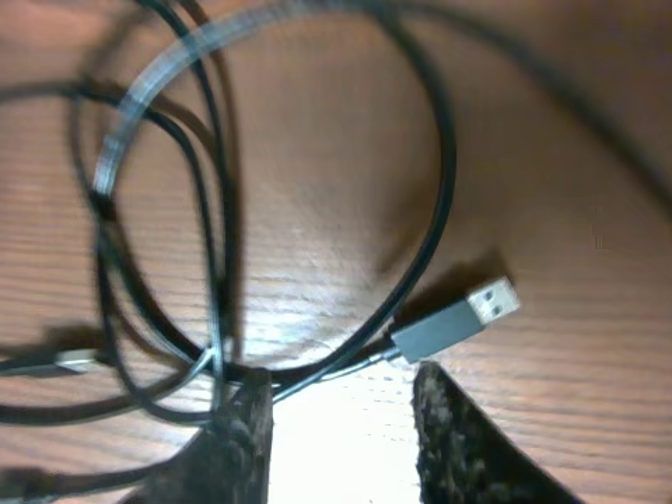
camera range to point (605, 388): 14.5 centimeters
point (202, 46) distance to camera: 15.6 centimeters
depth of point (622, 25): 13.7 centimeters
